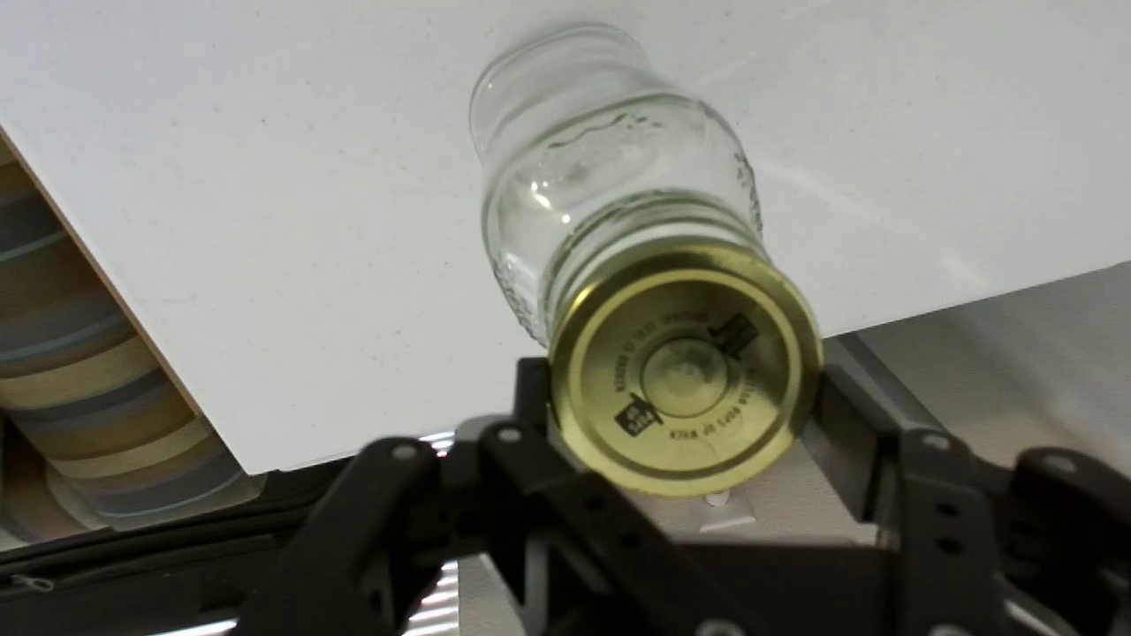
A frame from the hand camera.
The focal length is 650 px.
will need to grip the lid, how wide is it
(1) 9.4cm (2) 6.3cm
2

